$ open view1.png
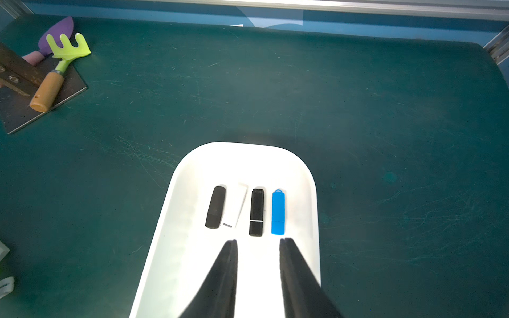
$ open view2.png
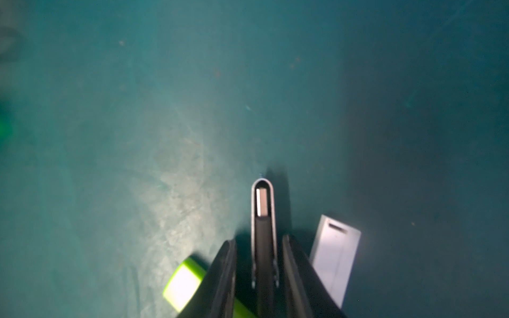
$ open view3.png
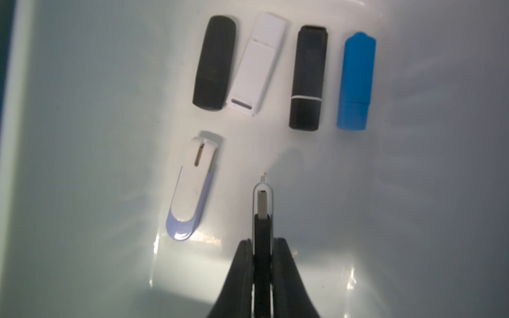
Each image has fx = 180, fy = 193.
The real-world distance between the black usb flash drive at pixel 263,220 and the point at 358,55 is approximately 108mm.
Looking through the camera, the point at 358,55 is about 108mm away.
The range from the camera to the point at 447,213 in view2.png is 97mm.
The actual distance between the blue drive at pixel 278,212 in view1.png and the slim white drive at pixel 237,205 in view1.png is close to 57mm.
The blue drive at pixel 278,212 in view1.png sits 252mm from the camera.
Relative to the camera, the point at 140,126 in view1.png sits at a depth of 323mm.
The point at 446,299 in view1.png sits 214mm from the camera.
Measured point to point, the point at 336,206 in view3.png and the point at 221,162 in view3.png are 81mm apart.
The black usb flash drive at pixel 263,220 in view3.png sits 94mm from the camera.
